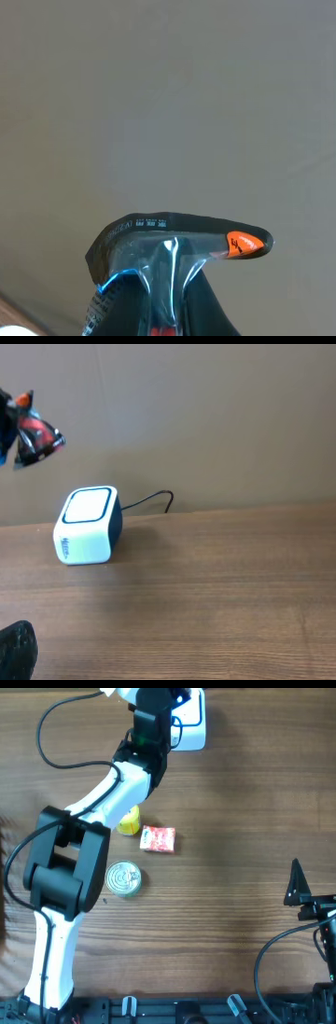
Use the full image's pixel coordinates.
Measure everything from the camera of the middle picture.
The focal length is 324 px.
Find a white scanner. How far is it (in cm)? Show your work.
Location: (86, 527)
Endpoints: (56, 524), (121, 524)
Apparent size = 121 - 56 = 65 px
Actual size ~ 10.1 cm
Depth = focal length * actual size / apparent size = 324 * 10.1 / 65 = 50.3 cm
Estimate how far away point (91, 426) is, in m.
0.605
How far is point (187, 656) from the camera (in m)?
0.321
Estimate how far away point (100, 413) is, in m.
0.594
